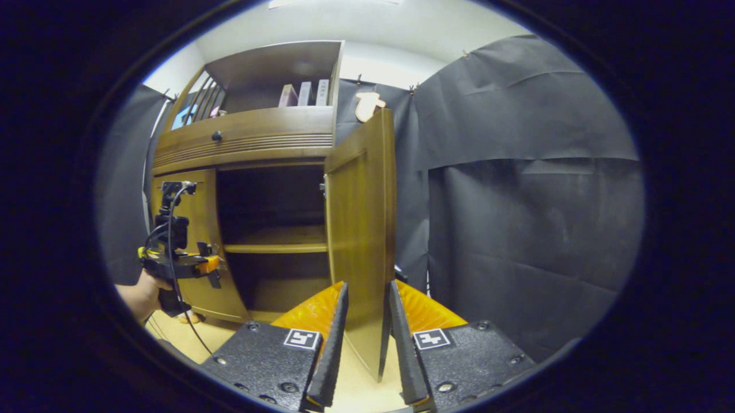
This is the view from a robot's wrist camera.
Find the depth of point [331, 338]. 66 mm
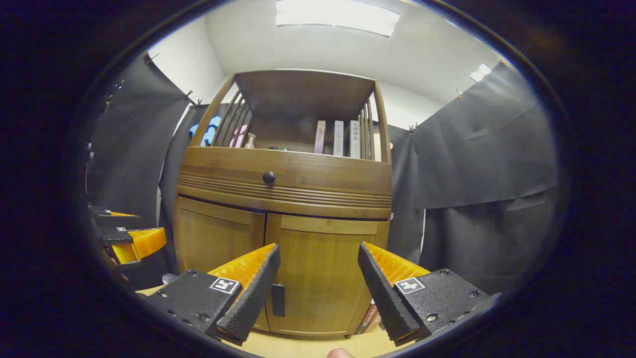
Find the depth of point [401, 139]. 1136 mm
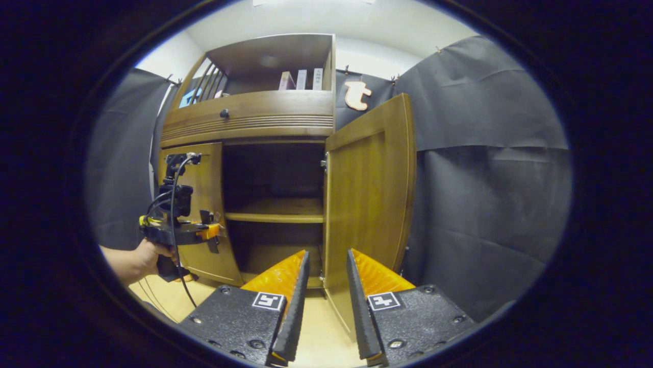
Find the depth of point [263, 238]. 756 mm
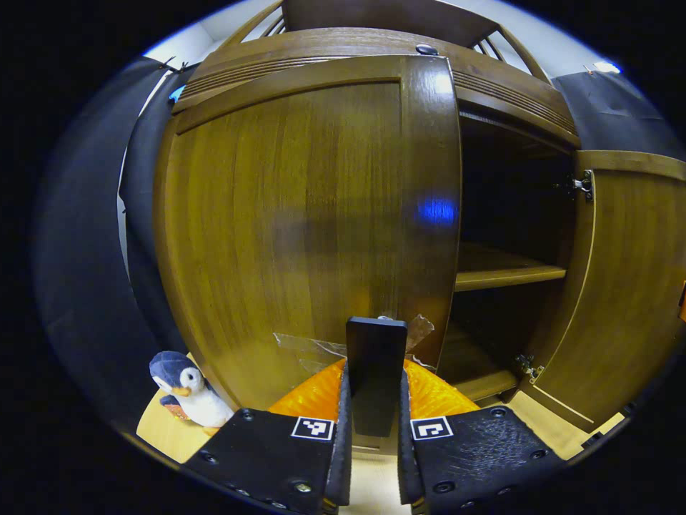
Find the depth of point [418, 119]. 119 mm
